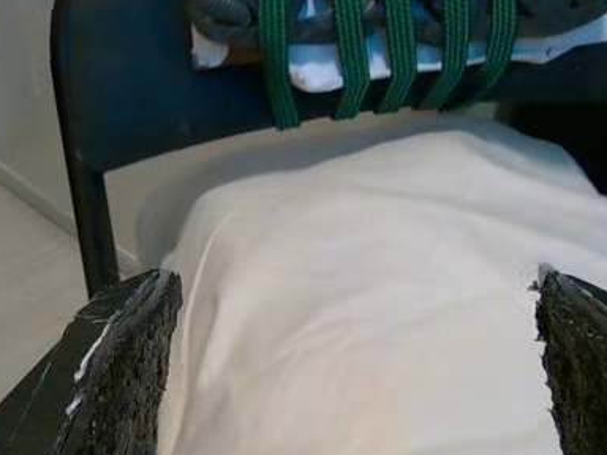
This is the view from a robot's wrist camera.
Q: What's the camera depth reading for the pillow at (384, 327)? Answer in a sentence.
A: That's 274 millimeters.
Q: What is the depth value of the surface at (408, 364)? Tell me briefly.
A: Maybe 260 millimeters.
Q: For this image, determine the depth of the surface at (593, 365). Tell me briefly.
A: 91 millimeters, roughly.
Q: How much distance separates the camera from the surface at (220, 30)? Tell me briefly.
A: 334 millimeters or so.
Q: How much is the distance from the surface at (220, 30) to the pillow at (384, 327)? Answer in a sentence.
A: I get 178 millimeters.
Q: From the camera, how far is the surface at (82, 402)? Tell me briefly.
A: Around 72 millimeters.
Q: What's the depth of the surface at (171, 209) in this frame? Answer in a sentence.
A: The camera is 437 millimeters from the surface at (171, 209).
